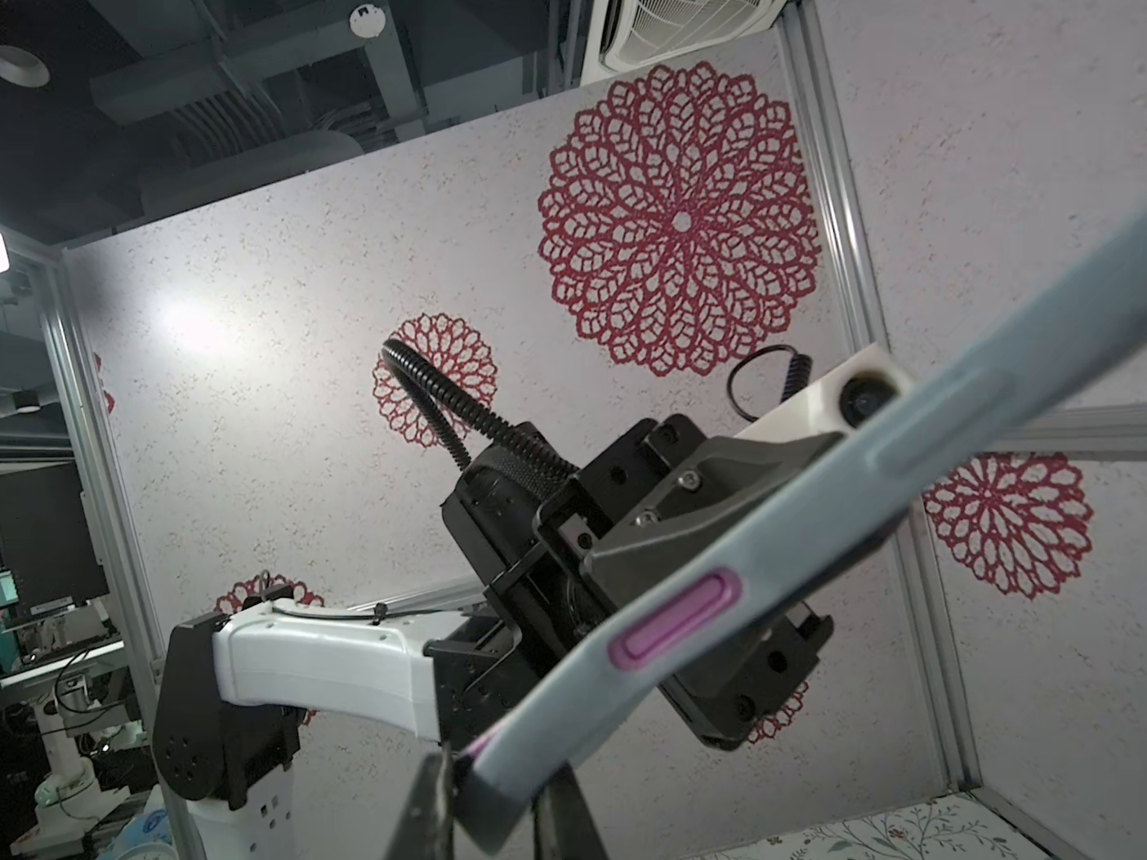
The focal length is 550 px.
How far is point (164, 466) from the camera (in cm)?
76.7
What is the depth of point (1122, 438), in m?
0.42
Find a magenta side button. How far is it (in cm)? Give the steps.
Position in the image: (712, 594)
Edge pixels: (613, 665), (737, 577)
Size in pixels = √((737 − 613)² + (665 − 577)²) = 152 px
True size ≈ 2.2 cm
Distance = focal length × true size / size in pixels = 550 × 2.2 / 152 = 8.0 cm
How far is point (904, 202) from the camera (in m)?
0.61
